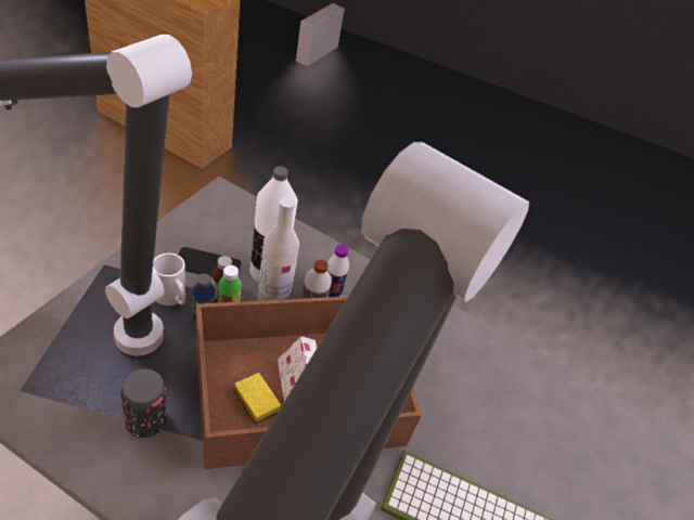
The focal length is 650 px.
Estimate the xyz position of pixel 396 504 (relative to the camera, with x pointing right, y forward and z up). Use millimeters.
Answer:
(92, 1210, -454)

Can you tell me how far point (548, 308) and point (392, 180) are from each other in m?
2.347

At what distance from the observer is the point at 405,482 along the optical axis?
1246 millimetres

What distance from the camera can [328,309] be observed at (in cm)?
141.2

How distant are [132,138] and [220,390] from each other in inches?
23.22

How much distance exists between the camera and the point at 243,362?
4.543ft

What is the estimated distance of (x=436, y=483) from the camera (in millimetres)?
1252

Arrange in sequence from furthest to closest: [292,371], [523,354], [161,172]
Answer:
[523,354] → [292,371] → [161,172]

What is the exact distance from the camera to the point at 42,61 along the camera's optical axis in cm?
92.5

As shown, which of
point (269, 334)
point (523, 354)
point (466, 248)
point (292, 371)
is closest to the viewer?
point (466, 248)

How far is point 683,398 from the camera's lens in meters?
2.560

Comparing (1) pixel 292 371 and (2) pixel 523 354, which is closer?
(1) pixel 292 371

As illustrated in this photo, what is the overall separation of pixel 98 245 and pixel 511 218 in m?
2.316

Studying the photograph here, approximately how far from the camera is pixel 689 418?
2493 millimetres

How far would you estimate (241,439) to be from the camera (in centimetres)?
115.6

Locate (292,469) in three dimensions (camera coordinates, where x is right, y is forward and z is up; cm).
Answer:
(-4.4, 52.6, -16.9)

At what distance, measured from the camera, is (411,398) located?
1.258 m

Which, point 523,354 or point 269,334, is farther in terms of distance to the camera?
point 523,354

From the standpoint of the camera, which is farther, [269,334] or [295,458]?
[269,334]

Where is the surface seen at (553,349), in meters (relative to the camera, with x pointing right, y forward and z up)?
(0.831, 2.620, -0.360)

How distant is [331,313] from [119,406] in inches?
18.45

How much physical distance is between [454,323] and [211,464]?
2.184 ft

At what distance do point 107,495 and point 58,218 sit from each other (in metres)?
1.783
